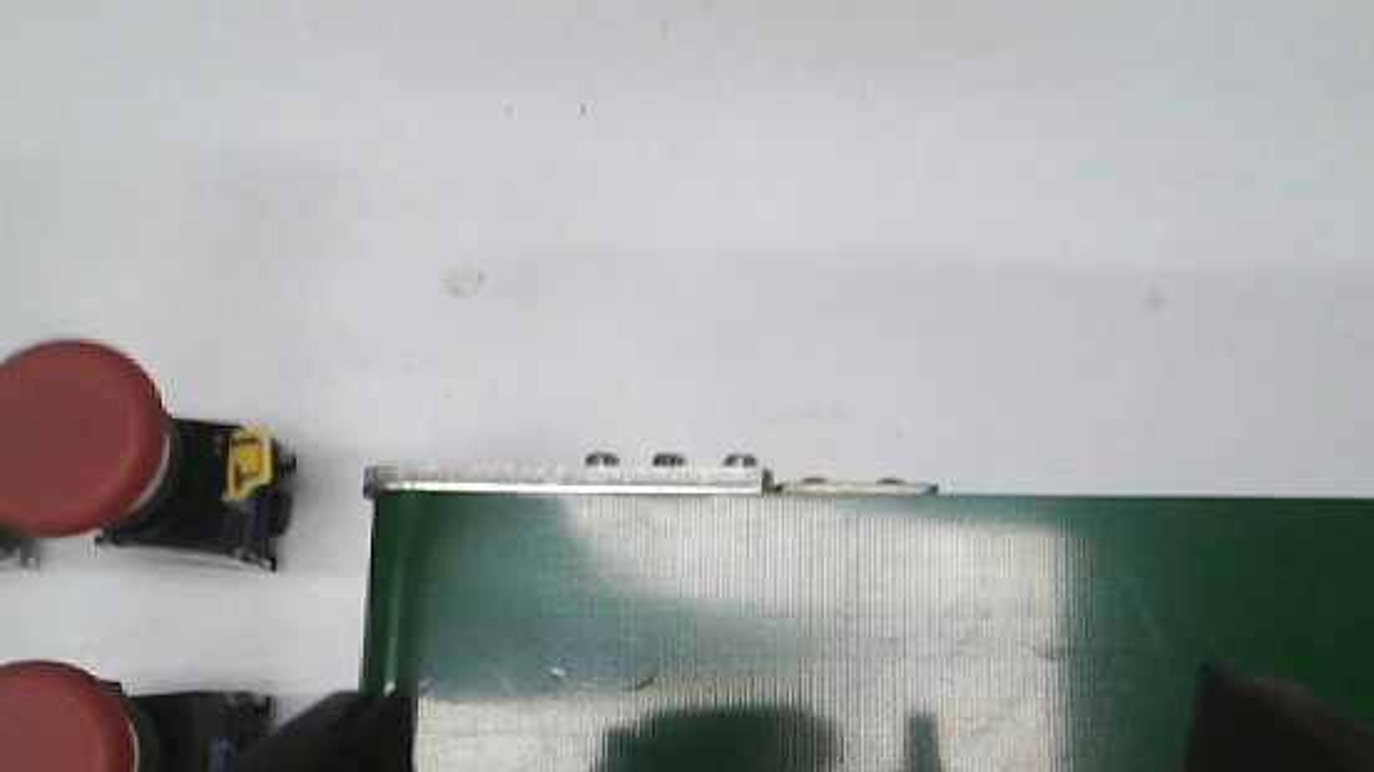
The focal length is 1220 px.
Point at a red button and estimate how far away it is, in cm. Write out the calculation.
Location: (80, 407)
Opposite edges: (83, 342), (83, 531)
Span in pixels = 531 - 342 = 189 px
Physical span ~ 3.6 cm
Distance from the camera = focal length * physical span / span in pixels = 1220 * 3.6 / 189 = 23.2 cm
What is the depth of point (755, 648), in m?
0.23
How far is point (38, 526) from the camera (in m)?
0.23
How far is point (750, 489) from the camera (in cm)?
23.7
